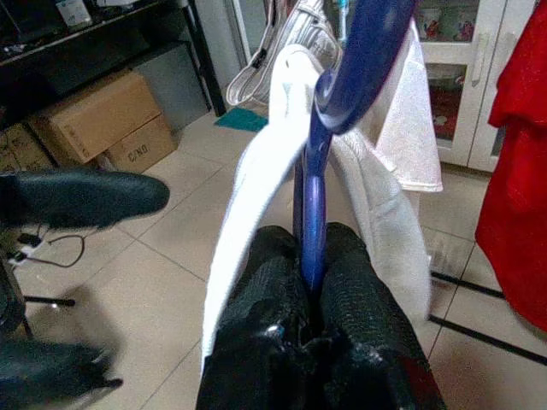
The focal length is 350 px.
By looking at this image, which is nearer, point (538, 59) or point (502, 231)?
point (538, 59)

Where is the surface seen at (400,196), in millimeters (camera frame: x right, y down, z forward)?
(46, -1, 123)

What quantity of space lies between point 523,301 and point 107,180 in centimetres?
91.4

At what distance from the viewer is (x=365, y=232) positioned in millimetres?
106

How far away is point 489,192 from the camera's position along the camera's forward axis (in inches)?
29.16

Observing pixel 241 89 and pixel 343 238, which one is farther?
pixel 241 89

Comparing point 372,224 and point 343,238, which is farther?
point 372,224

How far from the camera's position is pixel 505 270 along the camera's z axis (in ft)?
2.527

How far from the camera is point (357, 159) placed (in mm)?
107

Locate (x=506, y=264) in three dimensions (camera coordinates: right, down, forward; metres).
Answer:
(0.516, 0.140, 0.759)

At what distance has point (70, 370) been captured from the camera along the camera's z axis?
98mm

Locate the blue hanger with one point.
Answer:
(330, 128)

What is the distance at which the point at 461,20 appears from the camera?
101.0 centimetres

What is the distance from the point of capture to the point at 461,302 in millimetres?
921

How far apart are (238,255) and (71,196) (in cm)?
10.8

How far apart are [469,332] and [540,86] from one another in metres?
0.607

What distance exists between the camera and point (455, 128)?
1.142 metres

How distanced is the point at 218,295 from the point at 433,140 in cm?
48.4
